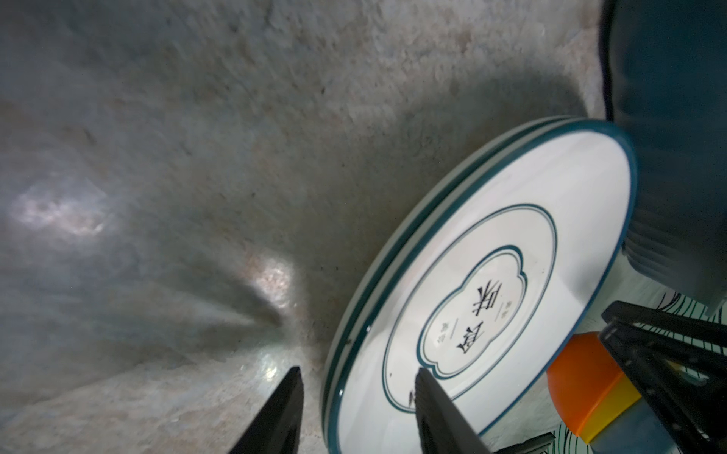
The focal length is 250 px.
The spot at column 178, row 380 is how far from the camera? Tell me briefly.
Measured from the camera, the spot at column 178, row 380 is 8.9 cm away.
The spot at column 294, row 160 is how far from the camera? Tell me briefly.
Measured from the camera, the spot at column 294, row 160 is 7.8 cm away.
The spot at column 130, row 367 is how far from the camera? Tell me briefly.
Measured from the camera, the spot at column 130, row 367 is 7.9 cm away.
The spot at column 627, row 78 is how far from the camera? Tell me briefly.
Measured from the camera, the spot at column 627, row 78 is 11.8 cm away.
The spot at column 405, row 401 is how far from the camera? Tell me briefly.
Measured from the camera, the spot at column 405, row 401 is 14.5 cm away.
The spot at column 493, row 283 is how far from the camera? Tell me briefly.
Measured from the camera, the spot at column 493, row 283 is 14.0 cm away.
